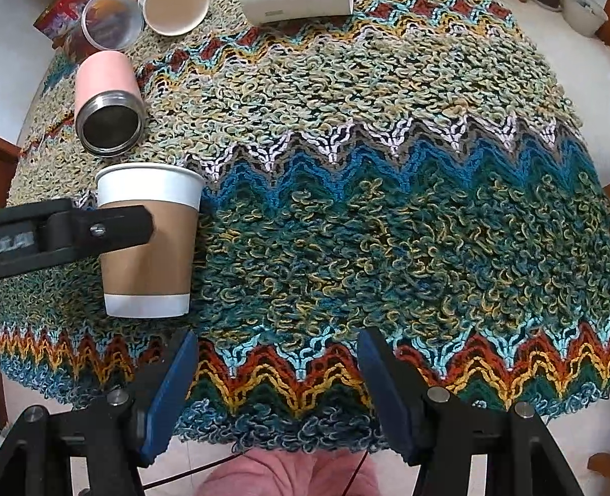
Q1. Has point column 143, row 7 got more than 47 centimetres of space between it and the camera?
A1. no

Q2. Depth estimate for point column 406, row 121, please. A rough figure will do. Don't use digits.
A2. nineteen centimetres

Q3. How much extra distance from the camera does point column 288, row 7 have compared with point column 363, row 429? A rough figure will do. Don't use digits.
A3. four centimetres

Q4. In terms of depth, which comes first from the camera: point column 32, row 265 or point column 467, row 207?
A4. point column 32, row 265

Q5. Work out how far point column 523, row 86 is from the camera's viewpoint. A rough figure will do. Don't use digits.
A5. seventeen centimetres

Q6. Let me check the distance from point column 143, row 7 to point column 406, row 121. A rough figure will do. Don't use digits.
A6. twenty-seven centimetres

